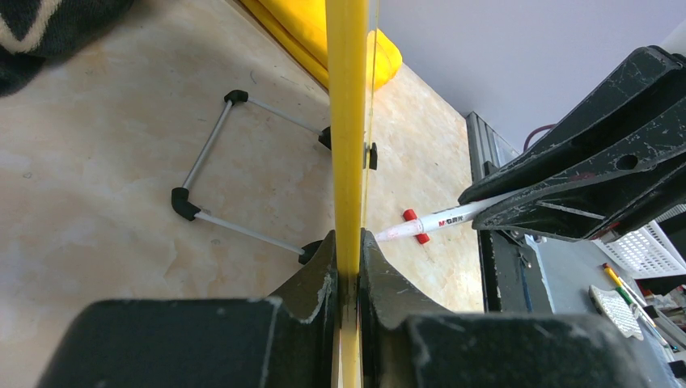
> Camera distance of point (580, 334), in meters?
Approximately 0.032 meters.
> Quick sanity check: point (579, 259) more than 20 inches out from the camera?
yes
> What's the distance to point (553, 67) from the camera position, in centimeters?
75.3 centimeters.
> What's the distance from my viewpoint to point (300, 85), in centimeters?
Its depth is about 43.2 centimeters.
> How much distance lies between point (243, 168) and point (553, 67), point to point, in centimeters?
Roughly 74.7 centimeters in a straight line.
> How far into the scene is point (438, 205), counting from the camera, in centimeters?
Looks like 47.7 centimeters.
